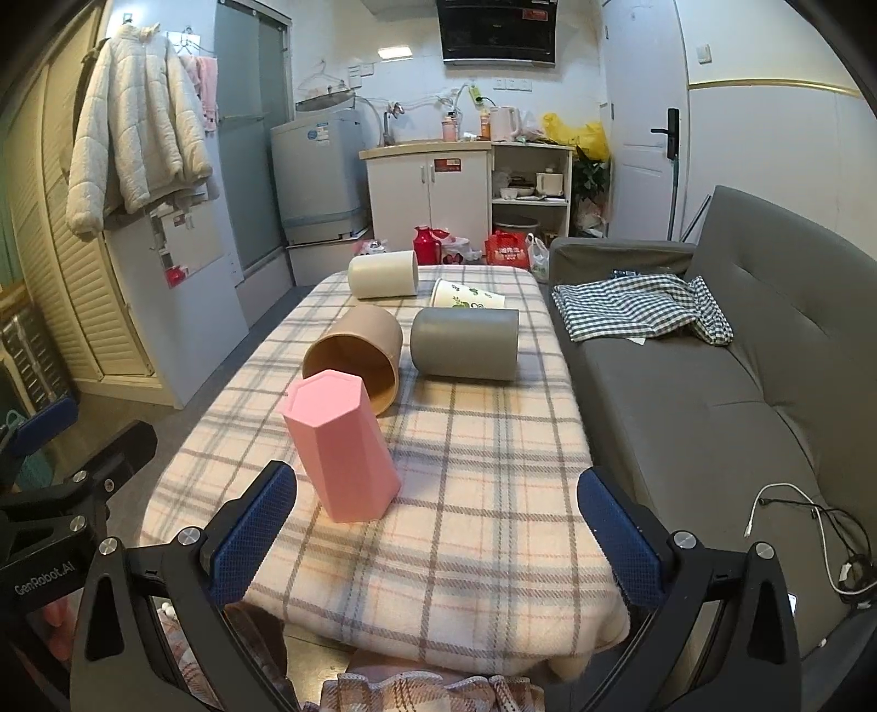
Q: Which side should I shove the checked cloth at column 641, row 306 from, left or right, so it slides out of the frame across the closer side edge?
A: Left.
Q: Of the cream cup at column 383, row 282 and the grey cup at column 466, row 343, is the cream cup at column 383, row 282 the one that isn't nearer the camera?
A: Yes.
